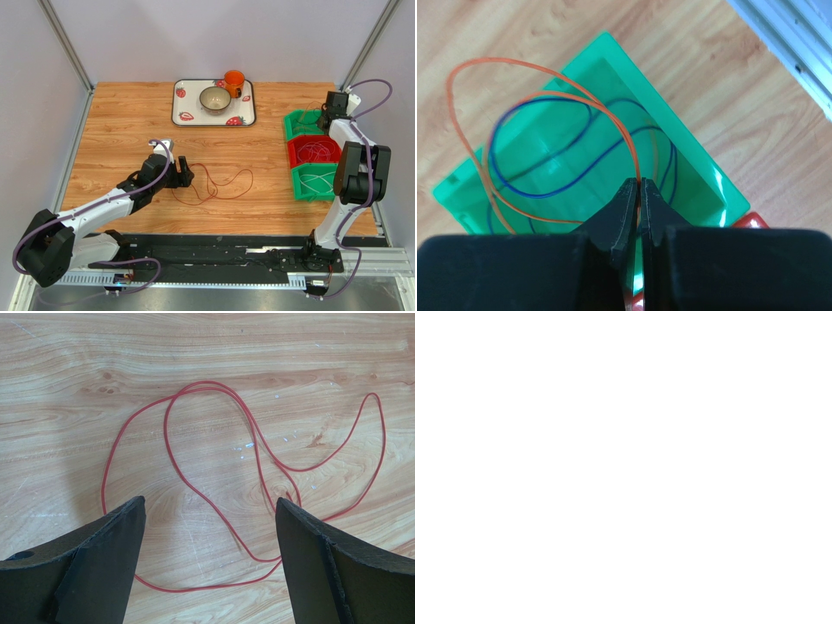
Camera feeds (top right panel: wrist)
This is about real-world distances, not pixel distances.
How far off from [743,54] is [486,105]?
21.8 centimetres

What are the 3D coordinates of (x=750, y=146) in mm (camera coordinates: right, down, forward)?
(97, -7, 208)

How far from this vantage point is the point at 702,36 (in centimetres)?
21.2

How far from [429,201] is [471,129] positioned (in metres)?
0.08

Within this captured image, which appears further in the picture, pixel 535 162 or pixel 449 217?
pixel 449 217

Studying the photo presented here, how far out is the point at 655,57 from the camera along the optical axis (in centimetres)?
21.9

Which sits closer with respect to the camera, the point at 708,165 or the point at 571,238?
the point at 571,238

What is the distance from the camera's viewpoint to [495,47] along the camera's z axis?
24.5cm

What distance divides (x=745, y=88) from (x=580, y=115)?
13.0cm

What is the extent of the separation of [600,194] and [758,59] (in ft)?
0.53

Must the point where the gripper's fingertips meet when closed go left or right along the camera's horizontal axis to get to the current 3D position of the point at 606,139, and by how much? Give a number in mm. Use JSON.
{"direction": "left", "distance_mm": 21}

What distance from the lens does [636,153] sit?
8.56 inches

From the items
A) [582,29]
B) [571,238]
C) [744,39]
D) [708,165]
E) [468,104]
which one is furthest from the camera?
[468,104]

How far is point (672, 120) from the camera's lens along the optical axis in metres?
0.14

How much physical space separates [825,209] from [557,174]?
0.21m

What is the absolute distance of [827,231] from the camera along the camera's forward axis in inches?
7.88

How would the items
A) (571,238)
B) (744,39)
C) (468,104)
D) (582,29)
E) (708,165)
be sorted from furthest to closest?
(468,104)
(582,29)
(744,39)
(708,165)
(571,238)

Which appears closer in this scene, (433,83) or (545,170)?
(545,170)

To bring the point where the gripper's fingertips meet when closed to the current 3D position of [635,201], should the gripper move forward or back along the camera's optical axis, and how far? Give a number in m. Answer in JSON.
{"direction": "back", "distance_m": 0.029}

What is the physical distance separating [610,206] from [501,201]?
0.529ft

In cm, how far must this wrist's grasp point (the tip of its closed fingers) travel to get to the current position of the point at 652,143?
7.6

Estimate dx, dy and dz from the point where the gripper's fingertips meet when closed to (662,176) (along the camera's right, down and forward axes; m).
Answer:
(0.023, 0.000, 0.070)

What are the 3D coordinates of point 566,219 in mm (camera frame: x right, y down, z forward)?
(-48, 54, 237)

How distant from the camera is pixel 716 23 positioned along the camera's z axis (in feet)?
0.69

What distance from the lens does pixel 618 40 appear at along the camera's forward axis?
22.4 cm

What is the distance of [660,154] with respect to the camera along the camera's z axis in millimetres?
218

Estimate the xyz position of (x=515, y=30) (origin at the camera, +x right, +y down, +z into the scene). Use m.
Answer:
(-0.092, -0.107, 0.241)
